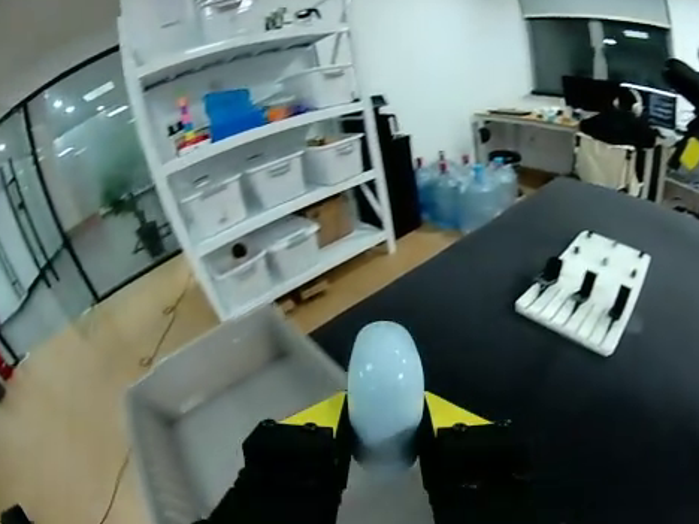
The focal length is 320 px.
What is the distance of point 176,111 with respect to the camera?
1420mm

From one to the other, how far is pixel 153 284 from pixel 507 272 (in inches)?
113.15

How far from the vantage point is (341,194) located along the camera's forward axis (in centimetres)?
189.8

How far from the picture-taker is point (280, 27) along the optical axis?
119.9 cm

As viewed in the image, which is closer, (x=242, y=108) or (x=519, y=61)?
(x=242, y=108)

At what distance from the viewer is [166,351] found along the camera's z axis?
165.4 cm

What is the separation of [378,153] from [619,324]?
5.207 feet

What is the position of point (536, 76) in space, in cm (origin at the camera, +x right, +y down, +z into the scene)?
(187.8, -198.5, 243.4)

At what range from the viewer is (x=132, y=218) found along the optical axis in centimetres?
261.1

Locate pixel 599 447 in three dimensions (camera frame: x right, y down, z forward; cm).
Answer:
(23.8, 18.0, 19.2)

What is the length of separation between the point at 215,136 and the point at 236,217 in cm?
40.6

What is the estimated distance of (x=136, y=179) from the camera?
8.254 feet

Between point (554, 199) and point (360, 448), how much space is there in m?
0.81

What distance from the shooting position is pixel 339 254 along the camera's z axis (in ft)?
6.10

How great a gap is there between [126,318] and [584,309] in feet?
9.19

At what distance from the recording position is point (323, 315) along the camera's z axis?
1.67 meters

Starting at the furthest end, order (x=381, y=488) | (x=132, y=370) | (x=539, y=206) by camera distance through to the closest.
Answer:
(x=132, y=370), (x=539, y=206), (x=381, y=488)

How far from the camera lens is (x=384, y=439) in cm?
8.8

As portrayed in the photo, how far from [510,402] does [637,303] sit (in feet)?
0.92

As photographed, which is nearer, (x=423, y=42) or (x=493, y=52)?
(x=423, y=42)

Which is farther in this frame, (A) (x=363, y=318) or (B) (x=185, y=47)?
(B) (x=185, y=47)

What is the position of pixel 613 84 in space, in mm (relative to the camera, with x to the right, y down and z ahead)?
(1988, -1453, 1500)

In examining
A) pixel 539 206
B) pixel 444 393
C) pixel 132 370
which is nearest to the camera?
pixel 444 393
